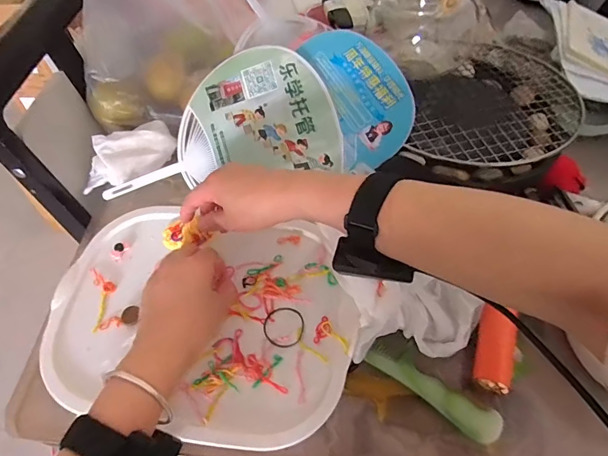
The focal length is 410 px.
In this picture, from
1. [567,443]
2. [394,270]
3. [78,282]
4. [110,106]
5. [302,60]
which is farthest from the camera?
[110,106]

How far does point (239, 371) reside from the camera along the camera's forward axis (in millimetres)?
386

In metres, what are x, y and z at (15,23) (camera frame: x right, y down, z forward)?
(-0.337, -0.240, 0.454)

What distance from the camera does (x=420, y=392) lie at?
392mm

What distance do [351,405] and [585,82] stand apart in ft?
1.70

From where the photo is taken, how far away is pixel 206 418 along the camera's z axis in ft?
1.19

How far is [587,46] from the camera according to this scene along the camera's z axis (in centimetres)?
61.2

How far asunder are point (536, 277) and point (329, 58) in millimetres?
365

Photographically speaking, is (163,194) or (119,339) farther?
(163,194)

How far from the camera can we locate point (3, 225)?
1430mm

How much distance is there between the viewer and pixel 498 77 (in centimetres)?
55.7

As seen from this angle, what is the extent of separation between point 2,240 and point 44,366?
1343 millimetres

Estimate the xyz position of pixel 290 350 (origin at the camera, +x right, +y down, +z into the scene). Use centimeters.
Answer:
(-1.4, 12.0, 39.8)

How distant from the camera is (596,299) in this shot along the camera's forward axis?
0.808ft

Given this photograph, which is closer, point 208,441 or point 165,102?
point 208,441

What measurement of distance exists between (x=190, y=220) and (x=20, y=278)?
1395 mm

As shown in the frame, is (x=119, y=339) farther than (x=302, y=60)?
No

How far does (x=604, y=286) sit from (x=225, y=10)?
55.7cm

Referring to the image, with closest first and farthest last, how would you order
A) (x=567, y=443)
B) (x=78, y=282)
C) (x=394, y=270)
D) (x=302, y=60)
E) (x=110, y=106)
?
(x=394, y=270) → (x=567, y=443) → (x=78, y=282) → (x=302, y=60) → (x=110, y=106)

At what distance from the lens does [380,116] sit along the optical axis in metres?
0.48

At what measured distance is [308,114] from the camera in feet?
1.64

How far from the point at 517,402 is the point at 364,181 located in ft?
0.89

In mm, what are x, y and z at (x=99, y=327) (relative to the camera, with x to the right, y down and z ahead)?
(-215, 104, 414)
